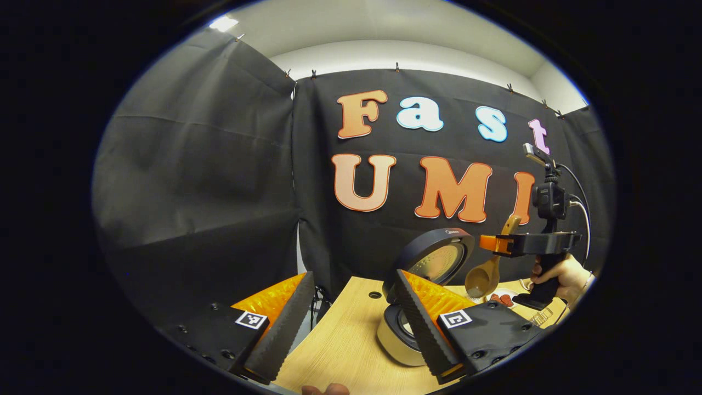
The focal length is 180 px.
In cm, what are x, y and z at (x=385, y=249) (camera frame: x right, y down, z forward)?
(16.8, 28.1, 82.8)

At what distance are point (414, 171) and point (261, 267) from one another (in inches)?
33.70

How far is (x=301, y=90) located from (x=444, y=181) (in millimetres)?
1035

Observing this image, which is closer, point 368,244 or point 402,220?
point 402,220

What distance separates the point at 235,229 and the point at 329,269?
0.684m

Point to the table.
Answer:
(340,350)

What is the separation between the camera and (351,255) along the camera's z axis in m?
0.927

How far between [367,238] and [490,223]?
0.632 metres

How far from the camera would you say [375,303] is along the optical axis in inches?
23.16

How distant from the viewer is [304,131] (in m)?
0.907

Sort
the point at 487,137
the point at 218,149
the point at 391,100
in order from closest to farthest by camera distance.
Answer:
the point at 218,149, the point at 487,137, the point at 391,100

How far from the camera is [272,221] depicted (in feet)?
2.487

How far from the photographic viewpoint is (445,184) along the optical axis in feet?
2.284

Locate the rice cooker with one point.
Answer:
(403,337)

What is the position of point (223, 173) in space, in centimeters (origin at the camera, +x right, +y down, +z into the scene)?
(-46.6, -11.1, 50.5)

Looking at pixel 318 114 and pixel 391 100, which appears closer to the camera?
pixel 391 100

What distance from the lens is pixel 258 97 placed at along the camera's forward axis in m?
0.612

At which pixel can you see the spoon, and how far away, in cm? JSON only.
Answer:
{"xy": [483, 278], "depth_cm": 22.8}

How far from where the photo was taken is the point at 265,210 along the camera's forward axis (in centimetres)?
72.8

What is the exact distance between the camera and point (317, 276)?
1033 mm
